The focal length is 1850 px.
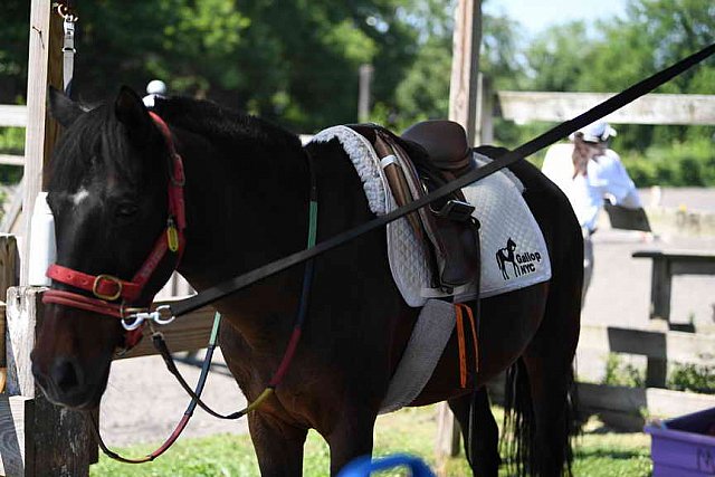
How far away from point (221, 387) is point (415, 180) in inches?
346

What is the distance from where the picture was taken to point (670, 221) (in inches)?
514

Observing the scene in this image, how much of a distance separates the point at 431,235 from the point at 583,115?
0.92 meters

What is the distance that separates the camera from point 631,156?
2523 inches

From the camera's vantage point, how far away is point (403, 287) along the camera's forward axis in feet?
19.9

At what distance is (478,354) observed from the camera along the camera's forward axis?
22.8ft

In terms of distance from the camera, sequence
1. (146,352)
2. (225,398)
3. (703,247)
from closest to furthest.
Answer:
(146,352)
(225,398)
(703,247)

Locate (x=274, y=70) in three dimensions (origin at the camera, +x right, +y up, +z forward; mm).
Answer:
(-3143, 6329, 69824)

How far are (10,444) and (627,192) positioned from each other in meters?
7.42

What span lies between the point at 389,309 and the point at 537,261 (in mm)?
1862

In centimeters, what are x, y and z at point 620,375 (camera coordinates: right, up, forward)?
(214, -112, 1501)

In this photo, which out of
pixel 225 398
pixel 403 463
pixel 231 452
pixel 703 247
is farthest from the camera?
pixel 703 247

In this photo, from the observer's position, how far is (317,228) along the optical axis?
18.9 ft

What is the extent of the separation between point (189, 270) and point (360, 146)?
114 cm

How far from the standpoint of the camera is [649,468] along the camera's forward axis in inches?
425

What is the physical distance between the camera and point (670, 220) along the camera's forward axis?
13059mm

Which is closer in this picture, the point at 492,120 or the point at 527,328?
the point at 527,328

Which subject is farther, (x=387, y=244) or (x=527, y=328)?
(x=527, y=328)

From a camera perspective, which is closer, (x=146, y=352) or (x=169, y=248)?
(x=169, y=248)

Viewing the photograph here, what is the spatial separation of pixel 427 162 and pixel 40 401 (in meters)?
1.72

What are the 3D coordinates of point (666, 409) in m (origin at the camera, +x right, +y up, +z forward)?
(2.01, -1.11, 12.01)

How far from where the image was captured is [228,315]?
219 inches

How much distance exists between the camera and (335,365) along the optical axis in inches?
223
